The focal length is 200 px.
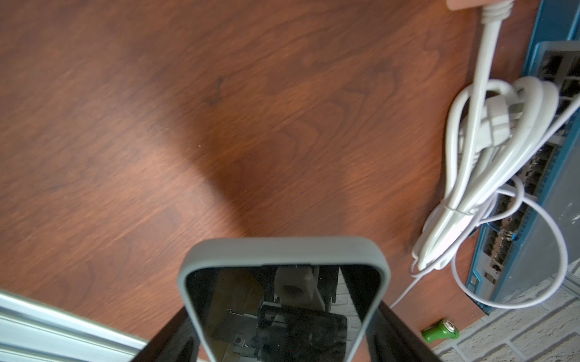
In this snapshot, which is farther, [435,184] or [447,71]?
[435,184]

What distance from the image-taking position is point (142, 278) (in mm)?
150

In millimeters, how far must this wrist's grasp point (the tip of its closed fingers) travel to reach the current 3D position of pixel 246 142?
83

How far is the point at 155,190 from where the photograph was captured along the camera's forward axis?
12.0 centimetres

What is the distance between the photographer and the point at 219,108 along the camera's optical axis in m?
0.11

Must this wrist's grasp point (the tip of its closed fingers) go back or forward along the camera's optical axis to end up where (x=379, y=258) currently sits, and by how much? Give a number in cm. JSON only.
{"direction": "back", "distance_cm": 2.6}

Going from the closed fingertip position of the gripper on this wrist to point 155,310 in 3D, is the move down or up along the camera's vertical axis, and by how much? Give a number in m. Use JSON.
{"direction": "down", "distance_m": 0.047}

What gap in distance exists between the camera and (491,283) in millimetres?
310

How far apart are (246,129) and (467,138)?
0.16m

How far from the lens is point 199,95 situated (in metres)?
0.10

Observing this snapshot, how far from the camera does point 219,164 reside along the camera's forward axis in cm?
12.5

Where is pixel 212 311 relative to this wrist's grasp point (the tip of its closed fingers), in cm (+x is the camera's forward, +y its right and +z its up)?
(-1.2, -3.0, 0.2)

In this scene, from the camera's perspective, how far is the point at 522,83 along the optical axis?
14.1 cm

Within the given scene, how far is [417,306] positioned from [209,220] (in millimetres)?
413

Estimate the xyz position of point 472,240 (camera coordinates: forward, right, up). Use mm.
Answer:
(288, 264, -73)

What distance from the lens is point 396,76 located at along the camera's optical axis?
130 millimetres

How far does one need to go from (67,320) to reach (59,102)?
0.15 meters

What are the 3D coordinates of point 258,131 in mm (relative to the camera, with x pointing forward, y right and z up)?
(122, -16, 30)

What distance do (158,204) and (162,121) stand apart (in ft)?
0.16

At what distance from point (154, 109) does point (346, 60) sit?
0.11 m

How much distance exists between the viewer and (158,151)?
0.362ft

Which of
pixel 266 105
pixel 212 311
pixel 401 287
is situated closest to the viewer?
pixel 212 311

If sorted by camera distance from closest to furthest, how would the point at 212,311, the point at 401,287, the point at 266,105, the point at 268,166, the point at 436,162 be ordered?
the point at 212,311, the point at 266,105, the point at 268,166, the point at 436,162, the point at 401,287

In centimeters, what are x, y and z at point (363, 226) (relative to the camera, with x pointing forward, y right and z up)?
(20.0, 7.6, -3.7)

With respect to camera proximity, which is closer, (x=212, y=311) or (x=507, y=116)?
(x=212, y=311)

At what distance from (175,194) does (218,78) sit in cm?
6.9

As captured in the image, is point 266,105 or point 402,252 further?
point 402,252
